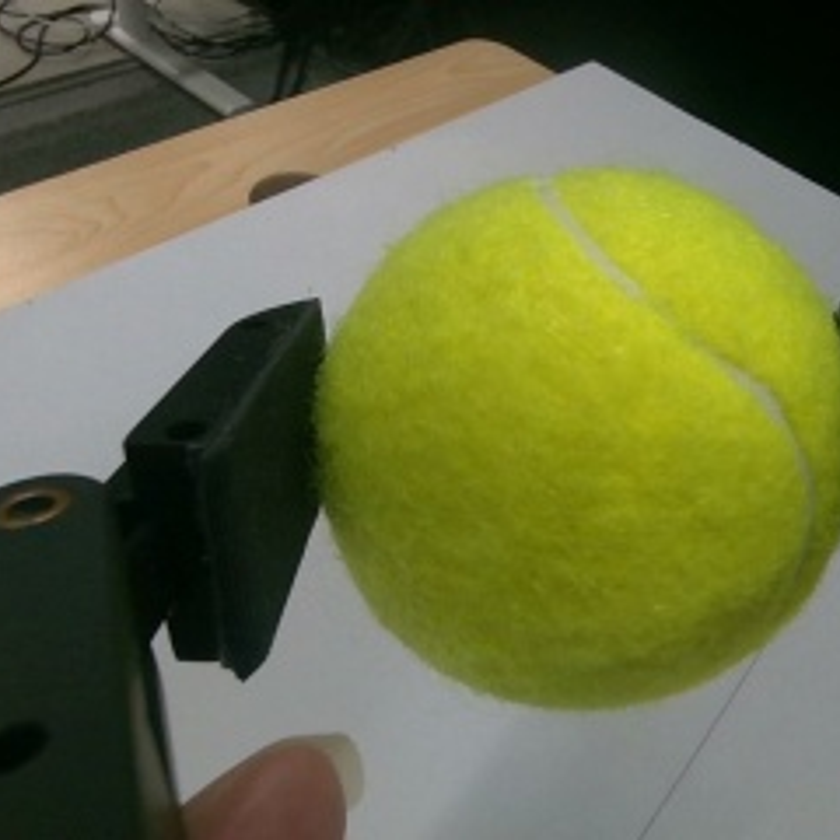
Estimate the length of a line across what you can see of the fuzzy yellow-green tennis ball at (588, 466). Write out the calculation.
True span ≈ 5.4 cm
Endpoints: (588, 169), (588, 708)
Span in pixels = 708 - 169 = 539 px
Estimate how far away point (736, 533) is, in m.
0.068
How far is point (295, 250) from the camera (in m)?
0.351
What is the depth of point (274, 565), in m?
0.086
